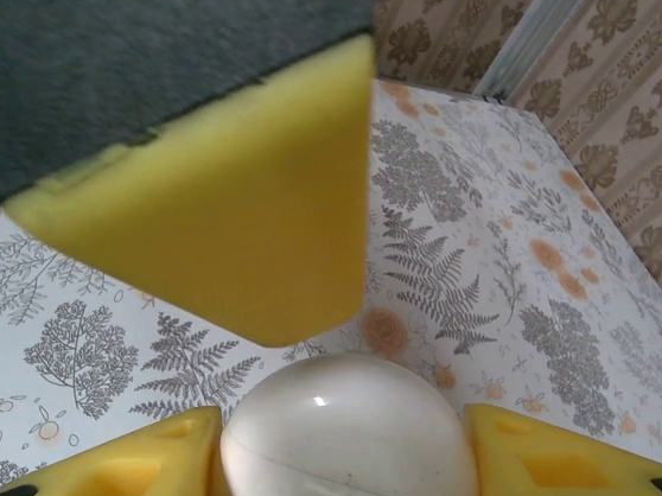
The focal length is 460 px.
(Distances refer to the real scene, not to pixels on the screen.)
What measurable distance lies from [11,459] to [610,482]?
269mm

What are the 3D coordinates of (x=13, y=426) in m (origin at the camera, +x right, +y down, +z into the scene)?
(-0.165, 0.093, 0.238)

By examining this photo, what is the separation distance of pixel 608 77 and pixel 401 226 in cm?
39.5

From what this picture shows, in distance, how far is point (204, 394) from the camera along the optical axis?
0.281 m

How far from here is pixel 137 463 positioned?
71mm

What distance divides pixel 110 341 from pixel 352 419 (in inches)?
9.84

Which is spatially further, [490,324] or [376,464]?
[490,324]

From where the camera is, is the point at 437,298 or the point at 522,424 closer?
the point at 522,424

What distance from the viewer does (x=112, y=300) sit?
0.978ft

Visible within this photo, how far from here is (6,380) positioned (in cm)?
25.0

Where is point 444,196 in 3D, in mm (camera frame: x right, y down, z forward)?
(121, -55, 493)

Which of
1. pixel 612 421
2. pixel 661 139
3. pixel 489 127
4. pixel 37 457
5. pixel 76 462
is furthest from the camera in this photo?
pixel 489 127

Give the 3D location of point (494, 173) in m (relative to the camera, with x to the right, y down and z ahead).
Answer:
(0.196, -0.089, 0.555)

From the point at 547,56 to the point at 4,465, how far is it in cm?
78.1

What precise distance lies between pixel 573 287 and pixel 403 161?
220 mm

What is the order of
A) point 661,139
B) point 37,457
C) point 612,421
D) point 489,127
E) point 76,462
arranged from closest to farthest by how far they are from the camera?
point 76,462 < point 37,457 < point 612,421 < point 661,139 < point 489,127

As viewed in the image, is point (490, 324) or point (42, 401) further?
point (490, 324)

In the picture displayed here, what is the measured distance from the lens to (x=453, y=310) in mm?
395

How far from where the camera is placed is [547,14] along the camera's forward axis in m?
0.661

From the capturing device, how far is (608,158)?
60.0 centimetres

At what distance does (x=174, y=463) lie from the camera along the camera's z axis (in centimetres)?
7.0

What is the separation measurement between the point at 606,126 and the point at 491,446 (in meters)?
0.658

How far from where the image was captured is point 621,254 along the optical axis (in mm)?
545
